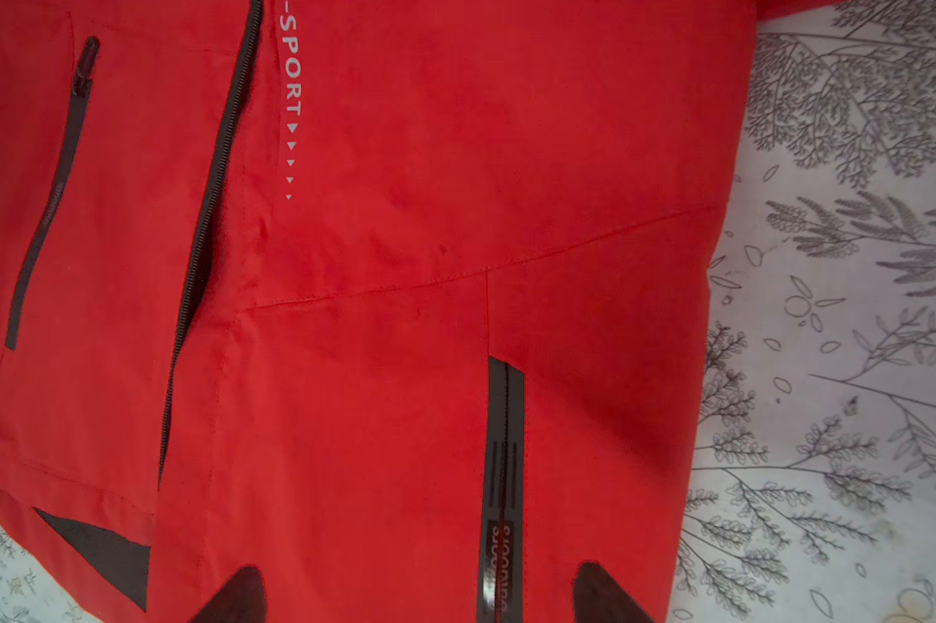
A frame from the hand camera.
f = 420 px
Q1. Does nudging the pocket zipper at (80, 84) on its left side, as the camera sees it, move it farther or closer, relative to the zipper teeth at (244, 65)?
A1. closer

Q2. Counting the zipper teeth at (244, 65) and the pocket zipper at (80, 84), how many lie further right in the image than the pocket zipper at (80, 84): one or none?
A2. one

